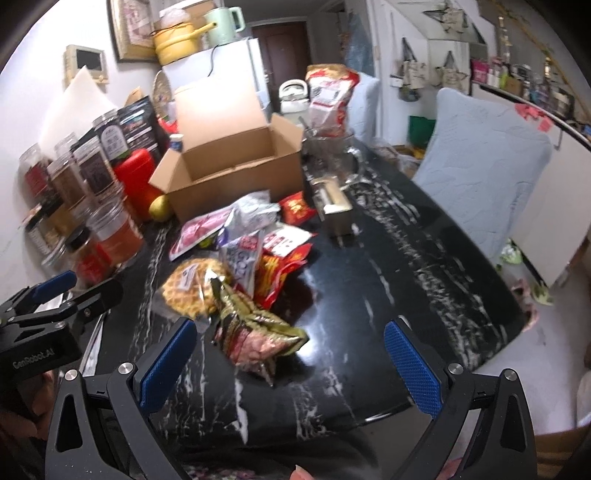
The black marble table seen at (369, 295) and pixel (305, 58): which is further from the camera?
Pixel (305, 58).
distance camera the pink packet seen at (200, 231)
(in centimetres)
32.3 centimetres.
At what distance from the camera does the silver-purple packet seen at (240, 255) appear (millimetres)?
231 millimetres.
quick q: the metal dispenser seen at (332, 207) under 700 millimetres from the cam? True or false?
True.
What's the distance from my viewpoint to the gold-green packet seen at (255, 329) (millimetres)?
183 millimetres.
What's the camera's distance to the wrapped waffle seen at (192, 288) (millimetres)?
254 millimetres.
